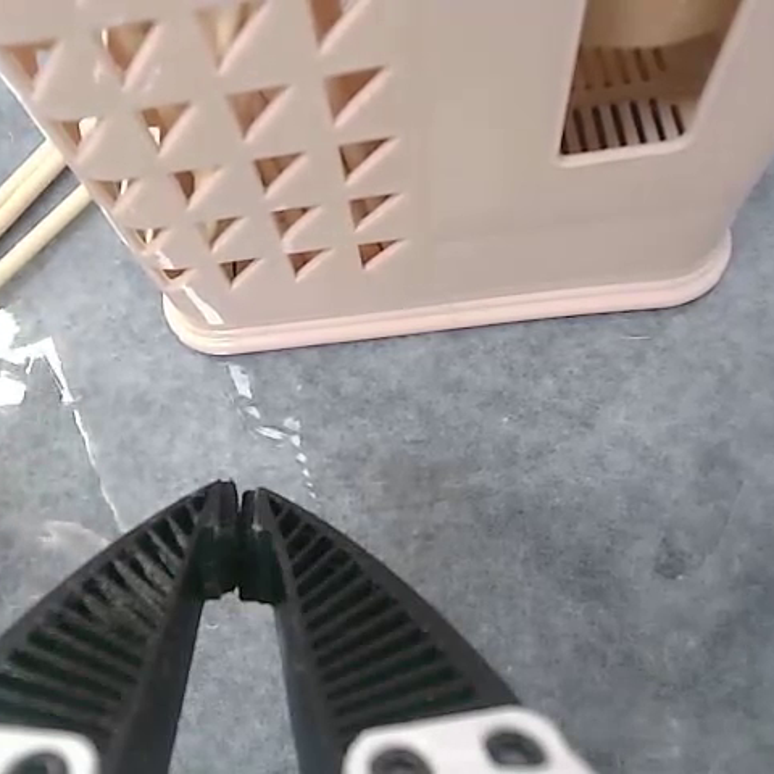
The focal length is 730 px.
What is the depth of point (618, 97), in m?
0.162
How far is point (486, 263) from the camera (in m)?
0.164
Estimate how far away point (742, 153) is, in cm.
13.4
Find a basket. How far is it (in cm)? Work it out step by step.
Pixel: (492, 162)
Edges: (79, 177), (758, 177)
Apparent size = 758 - 79 = 679 px
True size ~ 13.0 cm
Distance from the camera = focal length * true size / apparent size = 730 * 13.0 / 679 = 14.0 cm
